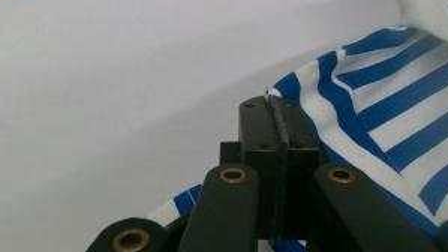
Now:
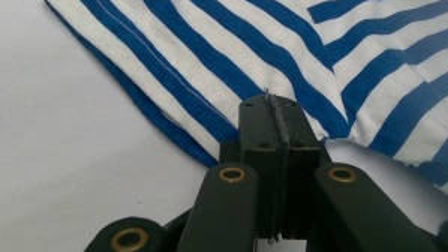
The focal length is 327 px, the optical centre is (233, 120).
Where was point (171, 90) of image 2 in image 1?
hidden
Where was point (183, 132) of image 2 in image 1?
out of view
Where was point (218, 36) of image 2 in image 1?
hidden
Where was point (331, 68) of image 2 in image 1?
hidden
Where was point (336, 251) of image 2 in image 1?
on the gripper
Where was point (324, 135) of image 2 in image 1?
out of view
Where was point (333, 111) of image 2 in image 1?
hidden
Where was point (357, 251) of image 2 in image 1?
on the gripper
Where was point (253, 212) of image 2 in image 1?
on the gripper
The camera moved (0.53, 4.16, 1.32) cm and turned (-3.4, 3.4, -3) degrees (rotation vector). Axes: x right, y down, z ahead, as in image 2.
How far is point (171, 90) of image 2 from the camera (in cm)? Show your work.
Same point in image 1: hidden, so can't triangulate
Estimated depth ≈ 11.1 cm
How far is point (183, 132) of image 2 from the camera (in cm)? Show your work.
Same point in image 1: out of view, so can't triangulate
Estimated depth ≈ 10.6 cm
